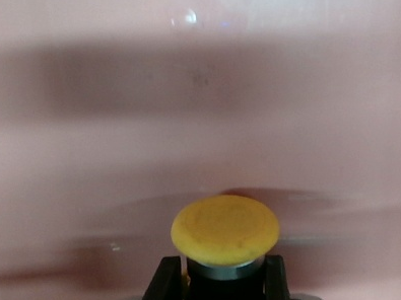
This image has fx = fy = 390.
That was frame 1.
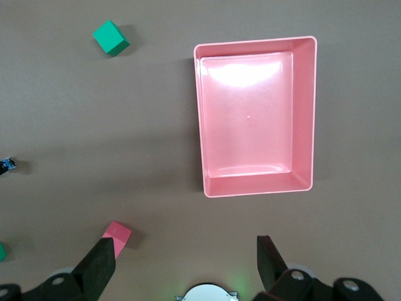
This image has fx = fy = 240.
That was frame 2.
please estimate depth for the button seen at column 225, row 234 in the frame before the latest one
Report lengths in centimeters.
The estimated depth of the button seen at column 225, row 234 in the frame before the latest one from the camera is 14.1 cm.

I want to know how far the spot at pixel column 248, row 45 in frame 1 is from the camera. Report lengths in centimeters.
The range from the camera to the spot at pixel column 248, row 45 in frame 1 is 14.7 cm.

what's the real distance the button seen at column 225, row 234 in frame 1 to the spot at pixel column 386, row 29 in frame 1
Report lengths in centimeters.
The segment joining the button seen at column 225, row 234 in frame 1 and the spot at pixel column 386, row 29 in frame 1 has a length of 9.7 cm.

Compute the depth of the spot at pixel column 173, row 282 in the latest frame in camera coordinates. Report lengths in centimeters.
The spot at pixel column 173, row 282 in the latest frame has a depth from the camera of 71.5 cm.

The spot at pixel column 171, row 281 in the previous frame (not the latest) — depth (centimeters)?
From where the picture was taken, the spot at pixel column 171, row 281 in the previous frame (not the latest) is about 14.4 cm away.

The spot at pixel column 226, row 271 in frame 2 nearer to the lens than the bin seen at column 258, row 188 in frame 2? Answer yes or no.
No

